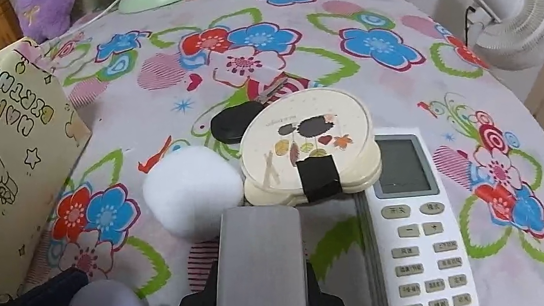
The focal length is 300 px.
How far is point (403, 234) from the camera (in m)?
0.114
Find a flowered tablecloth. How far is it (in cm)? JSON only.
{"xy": [359, 13], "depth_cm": 27.8}
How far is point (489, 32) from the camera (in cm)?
42.7
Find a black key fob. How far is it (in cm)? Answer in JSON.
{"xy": [232, 123], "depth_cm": 18.4}
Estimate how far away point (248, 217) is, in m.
0.097
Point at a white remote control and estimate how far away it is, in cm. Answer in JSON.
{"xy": [421, 229], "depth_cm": 11.5}
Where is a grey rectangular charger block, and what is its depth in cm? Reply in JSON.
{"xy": [262, 291], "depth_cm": 8.4}
